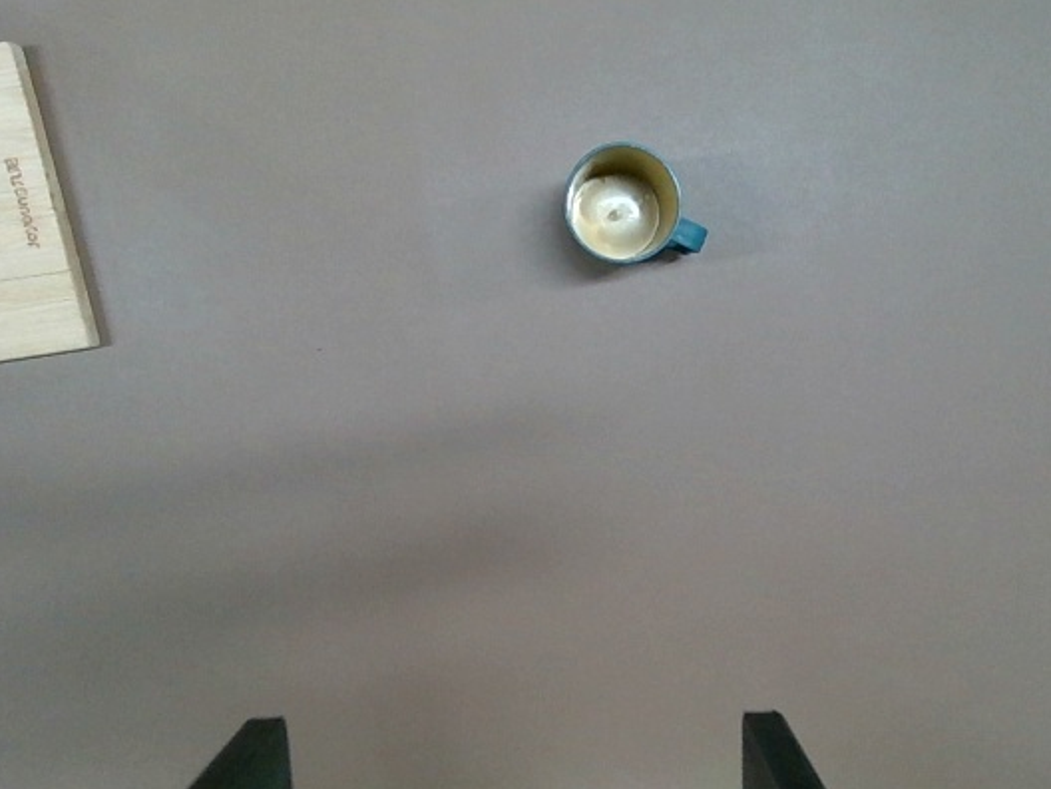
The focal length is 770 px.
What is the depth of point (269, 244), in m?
0.63
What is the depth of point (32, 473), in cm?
67.3
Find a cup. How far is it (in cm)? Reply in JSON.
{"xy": [626, 218], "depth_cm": 62.6}
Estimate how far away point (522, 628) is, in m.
0.70
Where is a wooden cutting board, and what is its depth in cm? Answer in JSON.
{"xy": [4, 277], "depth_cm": 62.3}
